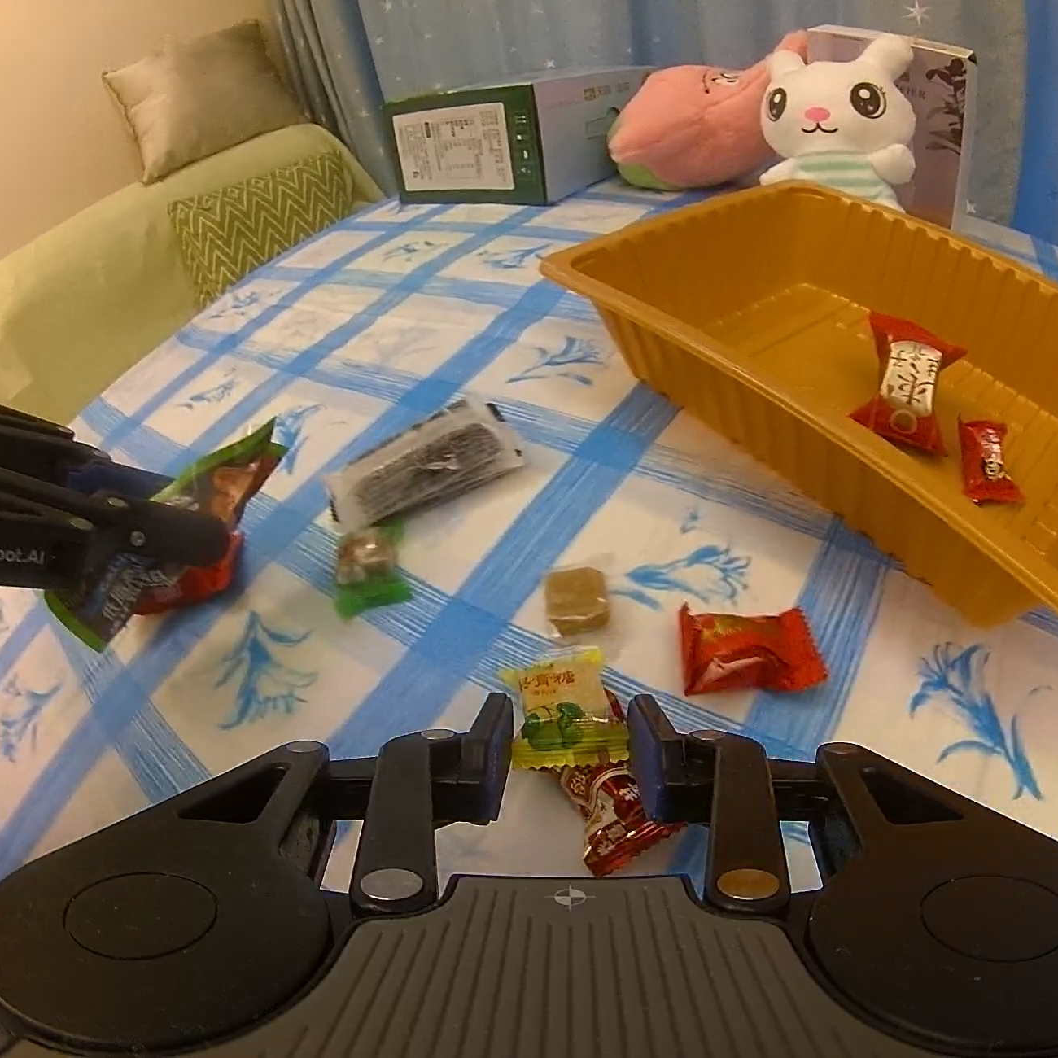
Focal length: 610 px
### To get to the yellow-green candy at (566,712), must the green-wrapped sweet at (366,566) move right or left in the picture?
right

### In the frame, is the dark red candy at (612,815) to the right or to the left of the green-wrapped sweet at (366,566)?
right

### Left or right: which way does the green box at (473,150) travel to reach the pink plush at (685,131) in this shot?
right

